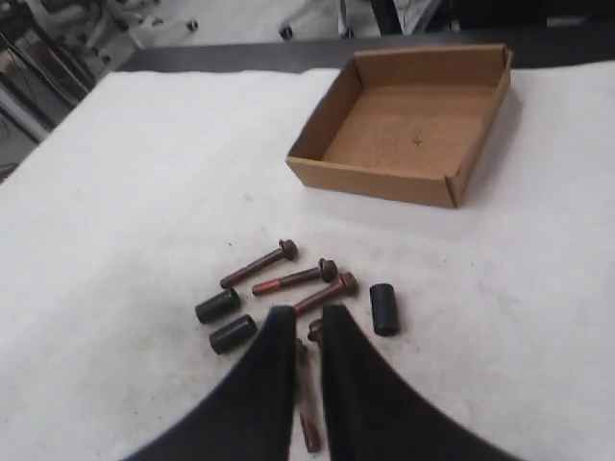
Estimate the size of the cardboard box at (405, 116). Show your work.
Actual span: about 16.5 cm
Endpoints: (319, 104), (489, 128)
Span in pixels = sqrt((489 - 319)^2 + (128 - 104)^2) = 172 px
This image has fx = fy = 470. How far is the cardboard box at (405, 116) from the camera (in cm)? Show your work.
Depth = focal length * actual span / span in pixels = 470 * 16.5 / 172 = 45.1 cm
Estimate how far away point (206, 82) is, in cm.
66.7
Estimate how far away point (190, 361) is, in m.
0.380
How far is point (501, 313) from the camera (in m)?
0.308
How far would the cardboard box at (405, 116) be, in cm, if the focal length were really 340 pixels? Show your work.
Depth = focal length * actual span / span in pixels = 340 * 16.5 / 172 = 32.6 cm
